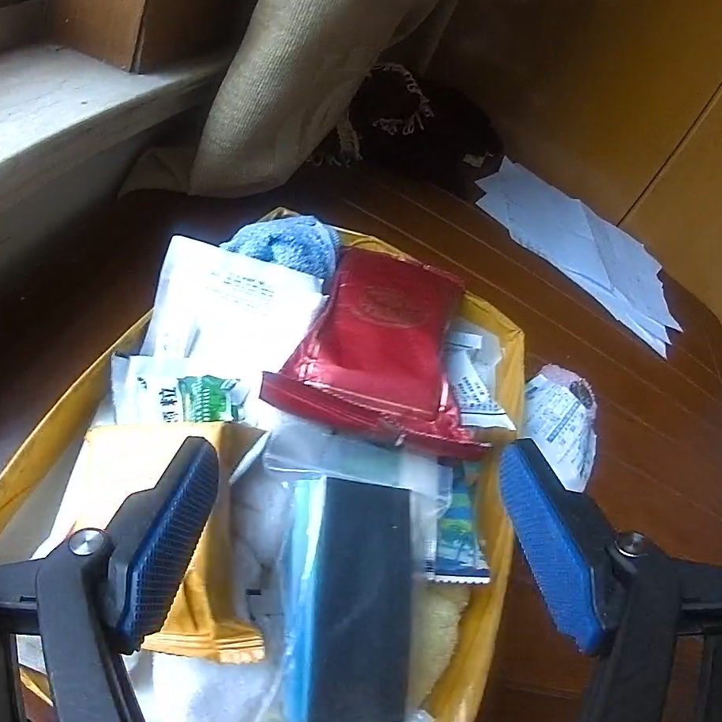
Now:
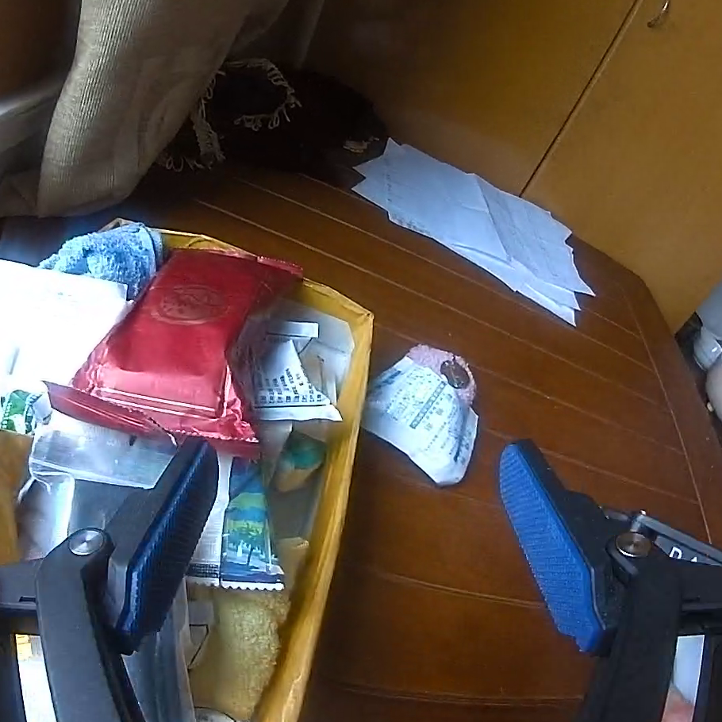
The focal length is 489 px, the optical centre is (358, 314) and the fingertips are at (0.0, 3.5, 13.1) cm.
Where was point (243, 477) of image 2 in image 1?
[450, 478]
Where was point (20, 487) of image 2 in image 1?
[230, 479]
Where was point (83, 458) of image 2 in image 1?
[289, 451]
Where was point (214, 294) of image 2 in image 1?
[406, 299]
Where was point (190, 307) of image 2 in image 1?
[390, 310]
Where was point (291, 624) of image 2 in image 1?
[469, 617]
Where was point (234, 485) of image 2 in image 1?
[445, 485]
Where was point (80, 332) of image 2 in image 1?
[277, 322]
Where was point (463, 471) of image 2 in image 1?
[585, 484]
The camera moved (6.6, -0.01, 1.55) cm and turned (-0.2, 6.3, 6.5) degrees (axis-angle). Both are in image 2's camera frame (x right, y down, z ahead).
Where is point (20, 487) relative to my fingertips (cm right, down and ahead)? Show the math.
Same point in image 1: (230, 479)
Lens distortion: too large to triangulate
Depth by eye: about 13.3 cm
Right of the camera: about -11.9 cm
Down from the camera: about 6.1 cm
From the fingertips = (right, down, depth) - fingertips = (-11.9, 6.1, 13.3) - (0.0, 3.5, 13.1) = (-11.9, 2.6, 0.2) cm
Between the fingers? no
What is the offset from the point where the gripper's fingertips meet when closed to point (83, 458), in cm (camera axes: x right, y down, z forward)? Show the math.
Same point in image 1: (289, 451)
Lens distortion: too large to triangulate
Depth by eye: about 13.7 cm
Right of the camera: about -9.0 cm
Down from the camera: about 4.8 cm
From the fingertips = (right, down, depth) - fingertips = (-9.0, 4.8, 13.7) - (0.0, 3.5, 13.1) = (-9.0, 1.3, 0.6) cm
Between the fingers? no
